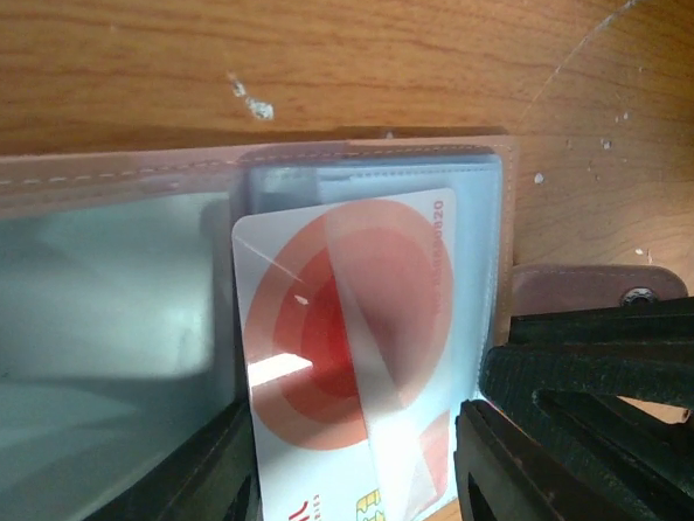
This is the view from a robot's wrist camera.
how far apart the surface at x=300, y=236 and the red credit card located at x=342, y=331 0.023 m
